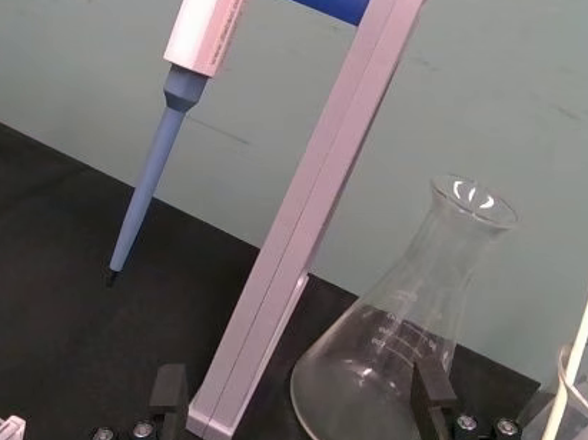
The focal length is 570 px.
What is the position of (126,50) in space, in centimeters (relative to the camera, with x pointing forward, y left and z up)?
(70.3, 21.6, 21.8)

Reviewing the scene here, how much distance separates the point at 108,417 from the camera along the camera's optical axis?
0.273 m

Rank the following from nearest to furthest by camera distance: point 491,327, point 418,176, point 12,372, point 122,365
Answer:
point 12,372 → point 122,365 → point 418,176 → point 491,327

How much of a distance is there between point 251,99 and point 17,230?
37.7cm

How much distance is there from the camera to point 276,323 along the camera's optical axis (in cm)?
26.7

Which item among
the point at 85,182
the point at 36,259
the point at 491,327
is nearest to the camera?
the point at 36,259

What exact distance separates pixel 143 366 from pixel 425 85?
450 mm

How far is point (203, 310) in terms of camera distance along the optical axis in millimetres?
364

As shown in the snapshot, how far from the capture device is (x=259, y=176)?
0.717m

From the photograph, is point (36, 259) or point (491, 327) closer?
point (36, 259)

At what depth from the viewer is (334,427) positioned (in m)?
0.287

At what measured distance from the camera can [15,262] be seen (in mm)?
338

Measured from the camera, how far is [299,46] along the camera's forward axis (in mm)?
641

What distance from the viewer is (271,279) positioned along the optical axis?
0.266 metres

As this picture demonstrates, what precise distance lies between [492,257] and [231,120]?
1.166ft

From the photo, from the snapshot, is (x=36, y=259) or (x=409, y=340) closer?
(x=409, y=340)

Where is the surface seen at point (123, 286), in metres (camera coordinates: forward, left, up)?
(0.355, 0.108, -0.042)

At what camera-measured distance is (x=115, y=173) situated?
2.556 ft

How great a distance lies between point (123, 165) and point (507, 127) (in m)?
0.493

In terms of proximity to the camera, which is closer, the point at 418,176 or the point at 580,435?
the point at 580,435

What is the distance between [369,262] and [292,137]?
185mm

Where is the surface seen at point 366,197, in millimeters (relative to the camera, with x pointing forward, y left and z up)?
(691, -88, 28)

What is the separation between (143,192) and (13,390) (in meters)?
0.116
